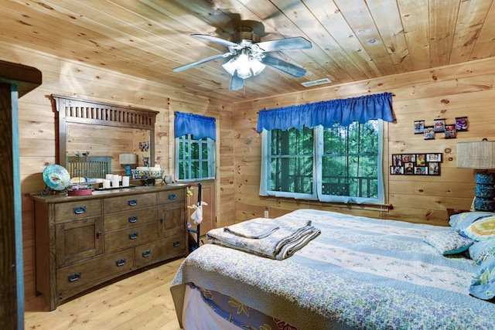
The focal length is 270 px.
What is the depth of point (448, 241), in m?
1.75
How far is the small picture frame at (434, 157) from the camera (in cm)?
317.2
